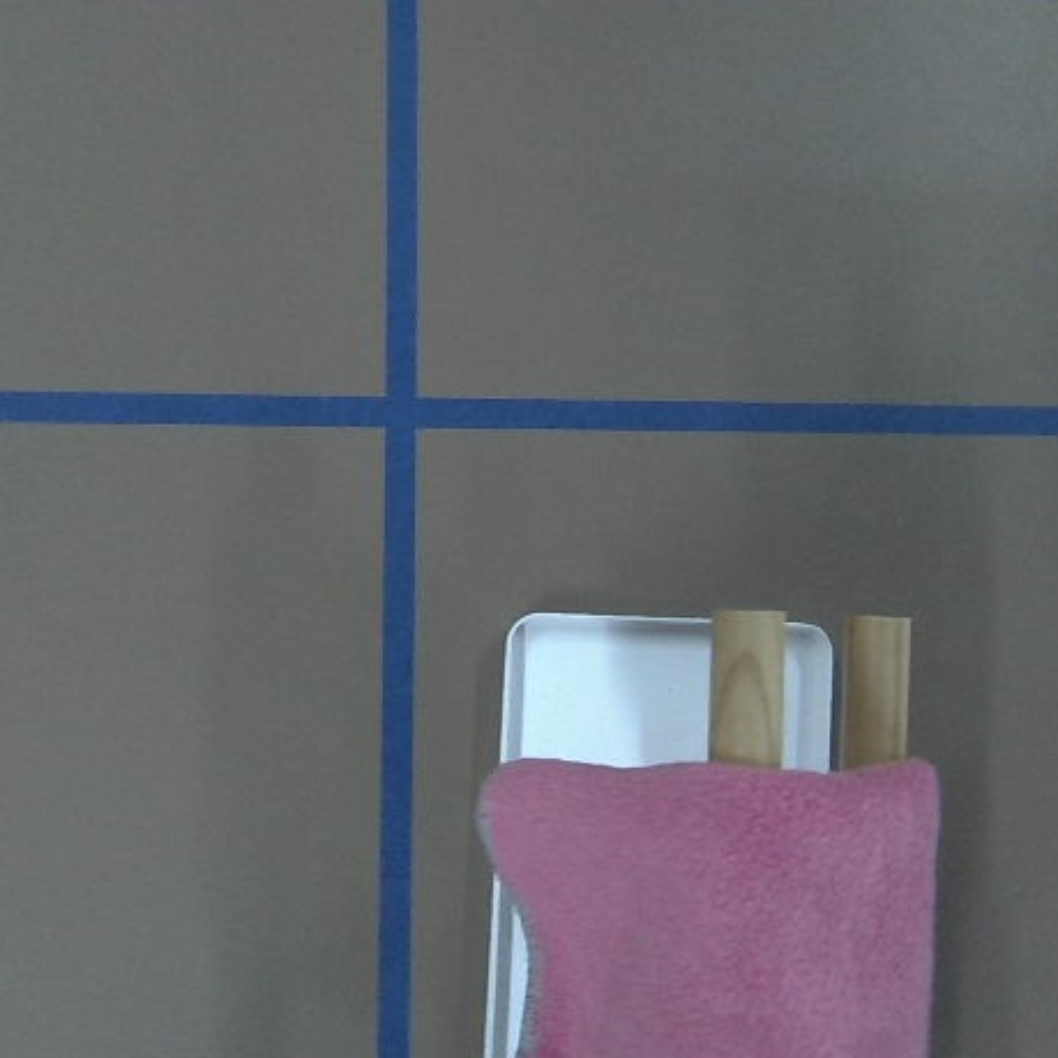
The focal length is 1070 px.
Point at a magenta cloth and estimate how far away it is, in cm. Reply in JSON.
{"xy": [729, 920], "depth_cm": 20.9}
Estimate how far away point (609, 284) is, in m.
0.358
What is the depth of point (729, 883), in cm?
21.0
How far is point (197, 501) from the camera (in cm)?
34.0
